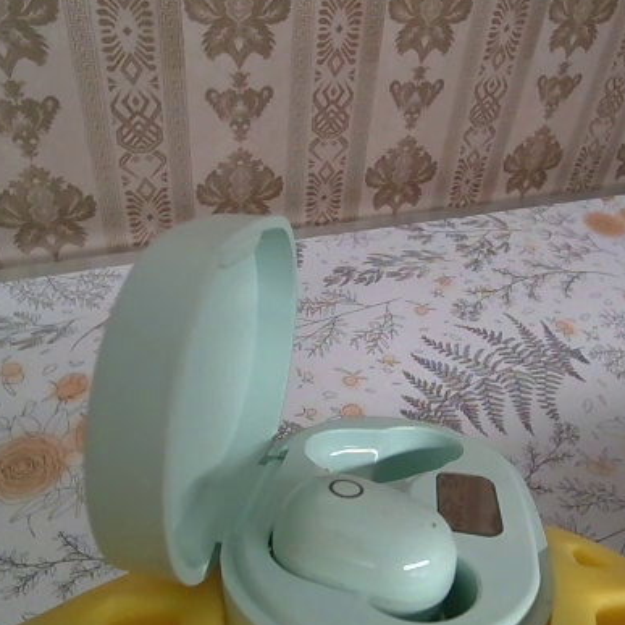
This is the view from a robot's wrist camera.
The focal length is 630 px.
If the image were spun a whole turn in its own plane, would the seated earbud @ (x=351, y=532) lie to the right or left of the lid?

right

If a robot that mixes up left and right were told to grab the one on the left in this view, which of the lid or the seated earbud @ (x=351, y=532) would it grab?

the seated earbud

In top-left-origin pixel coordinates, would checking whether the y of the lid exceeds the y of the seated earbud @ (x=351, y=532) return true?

no

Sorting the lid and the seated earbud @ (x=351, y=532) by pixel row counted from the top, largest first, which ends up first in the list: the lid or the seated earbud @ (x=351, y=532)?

the seated earbud

